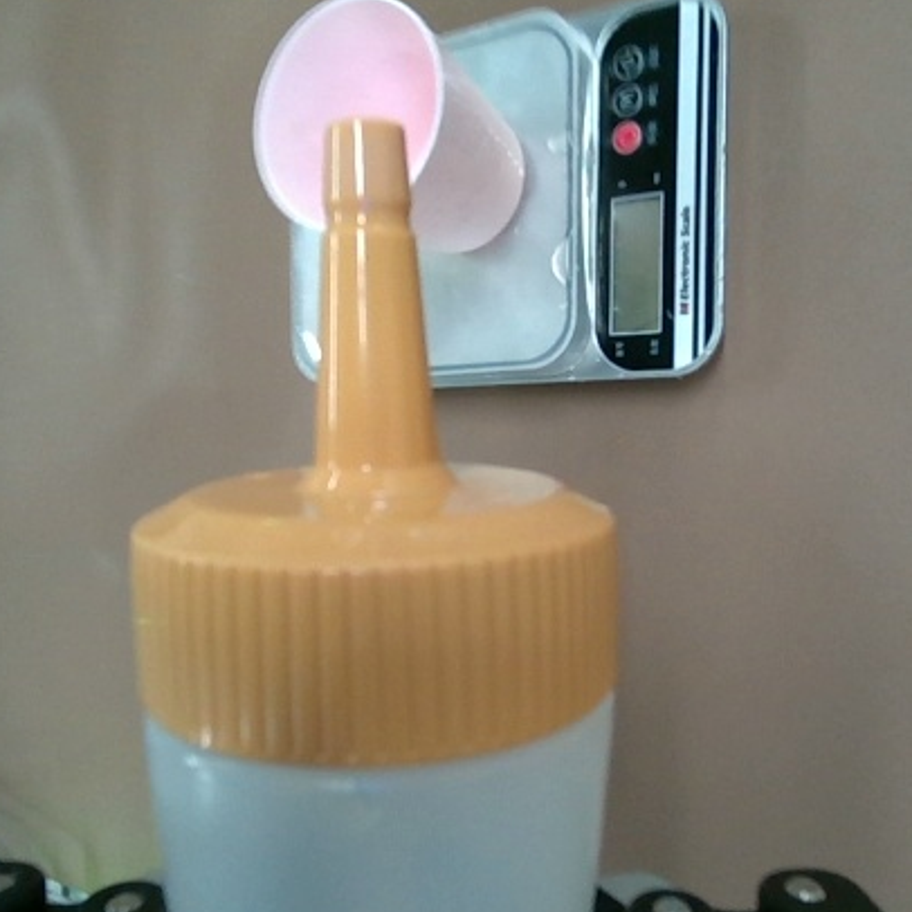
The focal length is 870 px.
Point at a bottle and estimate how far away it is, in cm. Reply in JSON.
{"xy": [376, 639], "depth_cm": 6.2}
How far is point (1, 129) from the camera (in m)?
0.577
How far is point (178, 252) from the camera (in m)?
0.501
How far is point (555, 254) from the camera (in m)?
0.345
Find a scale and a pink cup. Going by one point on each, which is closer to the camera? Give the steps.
Scale: pixel (600, 281), depth ≈ 35.2 cm
Pink cup: pixel (362, 57), depth ≈ 28.3 cm
Comparison: 28.3 < 35.2
Closer to the camera: pink cup
